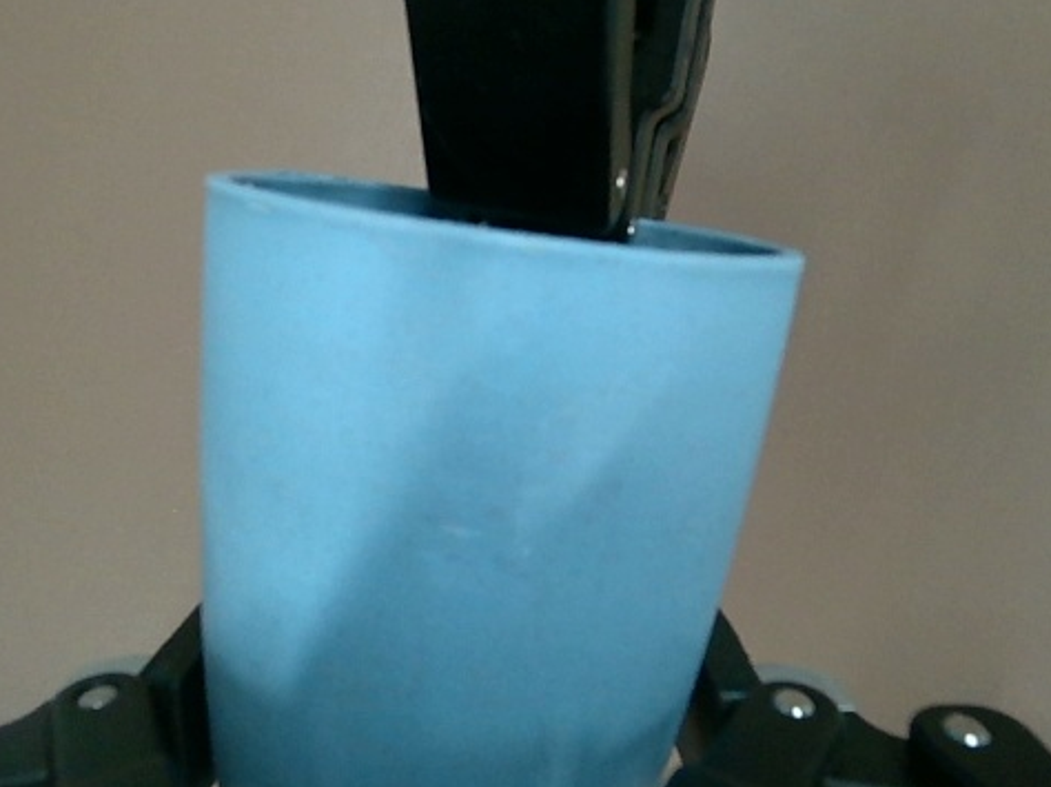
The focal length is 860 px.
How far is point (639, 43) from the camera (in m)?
0.142
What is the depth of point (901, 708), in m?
0.512
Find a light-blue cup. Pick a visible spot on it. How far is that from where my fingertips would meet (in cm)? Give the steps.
Where the fingertips would meet: pixel (463, 633), depth ≈ 16.4 cm
Light-blue cup: pixel (482, 437), depth ≈ 8.8 cm
Forward = object depth - fingertip depth = 8.8 - 16.4 = -7.6 cm
Right of the fingertips ≈ 0.7 cm
Down from the fingertips ≈ -4.9 cm
Distance = sqrt(forward^2 + right^2 + down^2) = sqrt((-7.6)^2 + 0.7^2 + (-4.9)^2) = 9.1 cm
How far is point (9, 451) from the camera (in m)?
0.488
